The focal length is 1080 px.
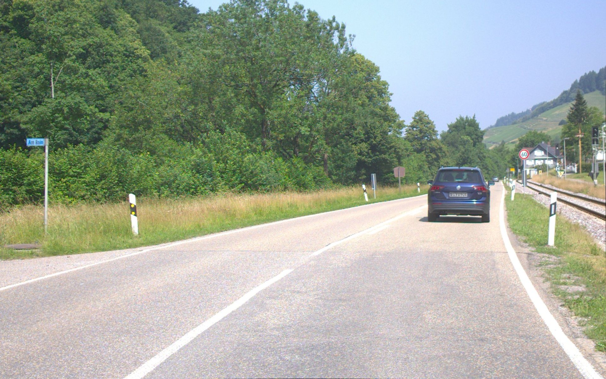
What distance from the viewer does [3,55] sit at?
73.7 meters

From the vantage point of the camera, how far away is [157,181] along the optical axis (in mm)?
62404

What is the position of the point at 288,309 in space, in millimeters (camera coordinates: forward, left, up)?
(12524, 141, -1421)

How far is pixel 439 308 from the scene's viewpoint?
12475 mm

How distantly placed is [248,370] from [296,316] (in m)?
3.31

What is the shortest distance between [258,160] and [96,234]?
5230 cm

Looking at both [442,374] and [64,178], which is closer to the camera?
[442,374]

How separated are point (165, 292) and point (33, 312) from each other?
238 centimetres

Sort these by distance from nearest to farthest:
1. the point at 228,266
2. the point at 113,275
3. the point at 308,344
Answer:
1. the point at 308,344
2. the point at 113,275
3. the point at 228,266

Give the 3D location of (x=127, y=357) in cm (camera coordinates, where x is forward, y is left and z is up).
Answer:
(923, 148, -146)

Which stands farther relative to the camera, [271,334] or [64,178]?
[64,178]

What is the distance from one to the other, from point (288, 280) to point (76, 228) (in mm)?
8435

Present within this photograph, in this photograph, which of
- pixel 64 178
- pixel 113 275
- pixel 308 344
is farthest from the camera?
pixel 64 178

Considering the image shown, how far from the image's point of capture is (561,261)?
739 inches

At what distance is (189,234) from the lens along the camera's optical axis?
26657 millimetres

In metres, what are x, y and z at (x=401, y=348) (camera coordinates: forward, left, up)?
(9.71, -0.90, -1.45)

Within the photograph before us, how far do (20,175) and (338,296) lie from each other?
1660 inches

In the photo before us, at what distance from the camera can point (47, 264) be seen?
783 inches

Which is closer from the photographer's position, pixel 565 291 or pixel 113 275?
pixel 565 291

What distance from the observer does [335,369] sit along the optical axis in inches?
347

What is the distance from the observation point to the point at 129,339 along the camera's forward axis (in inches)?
404

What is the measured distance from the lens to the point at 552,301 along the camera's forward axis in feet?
42.7

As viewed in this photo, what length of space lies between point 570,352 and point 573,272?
703 centimetres
